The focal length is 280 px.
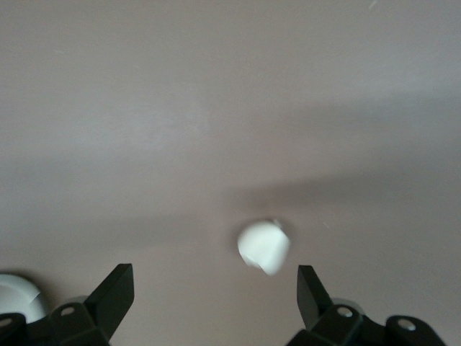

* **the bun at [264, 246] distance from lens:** 317 mm
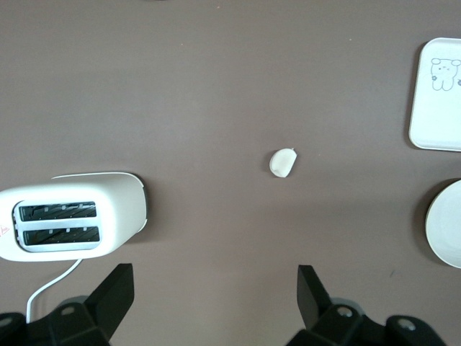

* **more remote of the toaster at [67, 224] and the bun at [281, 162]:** the bun
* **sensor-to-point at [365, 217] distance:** 608 mm
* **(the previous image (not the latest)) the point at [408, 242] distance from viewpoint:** 318 mm
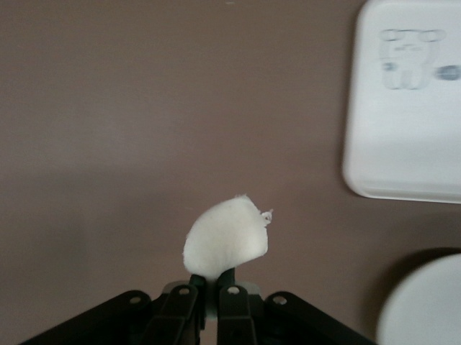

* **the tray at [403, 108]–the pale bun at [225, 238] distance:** 272 mm
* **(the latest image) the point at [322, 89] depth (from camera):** 310 mm
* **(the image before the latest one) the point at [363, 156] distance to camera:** 593 mm
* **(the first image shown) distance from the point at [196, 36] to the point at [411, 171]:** 274 mm
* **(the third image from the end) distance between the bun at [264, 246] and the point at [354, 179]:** 127 mm
